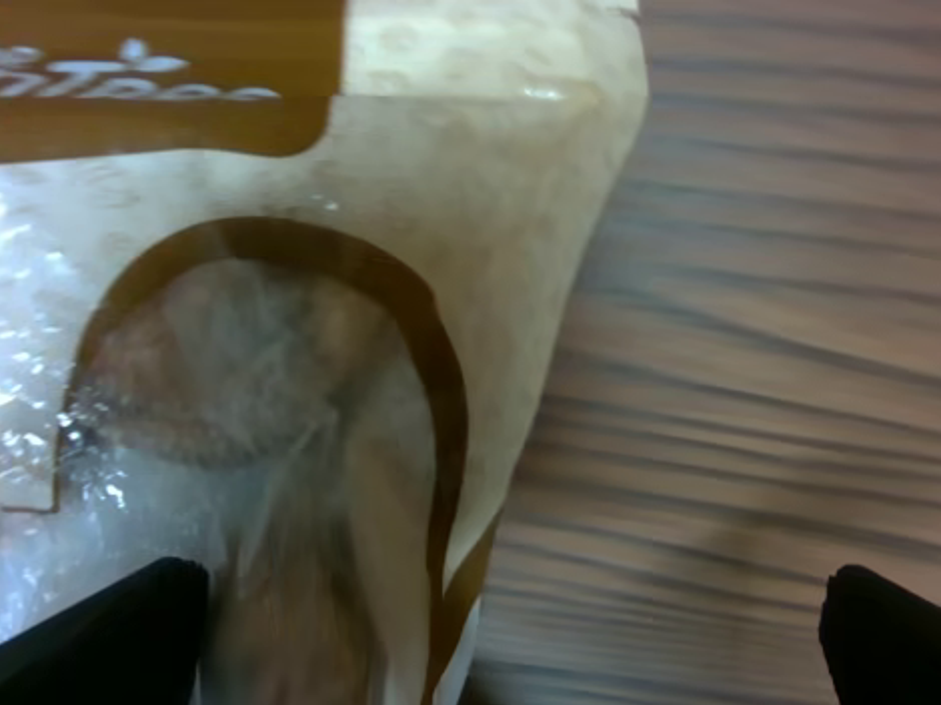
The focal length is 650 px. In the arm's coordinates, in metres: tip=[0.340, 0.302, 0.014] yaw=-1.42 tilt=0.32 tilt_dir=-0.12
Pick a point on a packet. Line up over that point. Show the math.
Packet: at (241, 207)
Spot straight below the gripper: (509, 543)
Offset right in the image: about -0.042 m
Offset up in the image: about 0.057 m
Image right, in the arm's axes = (cos(yaw), sin(yaw)) = (cos(-1.42), sin(-1.42)) = (0.150, -0.989)
Image up, in the arm's axes = (-sin(yaw), cos(yaw)) = (0.989, 0.150)
Move = offset right * image right + offset up * image up = -0.042 * (0.150, -0.989) + 0.057 * (0.989, 0.150) = (0.050, 0.050) m
New position = tip + move = (0.340, 0.302) + (0.050, 0.050) = (0.390, 0.352) m
Length of the move = sqrt(0.050^2 + 0.050^2) = 0.071 m
Lined up before the move (within 0.02 m)? 0.071 >= 0.02, so no
